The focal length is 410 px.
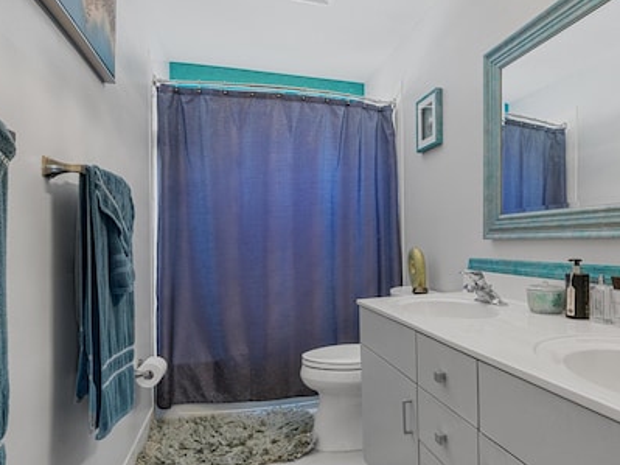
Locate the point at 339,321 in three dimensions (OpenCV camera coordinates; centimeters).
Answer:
(20, 57, 252)

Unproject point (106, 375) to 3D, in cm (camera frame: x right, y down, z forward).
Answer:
(-57, 41, 119)

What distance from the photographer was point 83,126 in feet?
4.44

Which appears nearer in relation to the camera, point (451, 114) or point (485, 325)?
point (485, 325)

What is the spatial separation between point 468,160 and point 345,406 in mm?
1301

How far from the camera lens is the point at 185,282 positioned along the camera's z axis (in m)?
2.44

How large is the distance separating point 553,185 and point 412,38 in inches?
59.8

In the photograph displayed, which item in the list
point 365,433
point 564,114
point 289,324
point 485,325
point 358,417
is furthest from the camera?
point 289,324

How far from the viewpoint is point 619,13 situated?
1.12 metres

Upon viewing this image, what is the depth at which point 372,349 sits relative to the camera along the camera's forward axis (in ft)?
5.01

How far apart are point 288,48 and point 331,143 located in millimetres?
690

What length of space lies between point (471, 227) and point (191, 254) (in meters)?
1.58

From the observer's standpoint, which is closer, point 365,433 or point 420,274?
point 365,433

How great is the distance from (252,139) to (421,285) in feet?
4.38

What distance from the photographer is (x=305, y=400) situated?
2.55 meters

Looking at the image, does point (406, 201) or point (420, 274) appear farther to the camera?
point (406, 201)

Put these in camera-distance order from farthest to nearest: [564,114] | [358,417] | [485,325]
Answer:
[358,417]
[564,114]
[485,325]

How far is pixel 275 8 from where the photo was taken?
92.2 inches

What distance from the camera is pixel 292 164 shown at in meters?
2.58

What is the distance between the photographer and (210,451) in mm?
1954

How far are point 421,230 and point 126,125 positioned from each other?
1577mm

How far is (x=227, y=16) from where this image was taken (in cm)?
244

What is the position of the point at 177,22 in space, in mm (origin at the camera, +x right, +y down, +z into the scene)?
(-736, -1190, 2532)
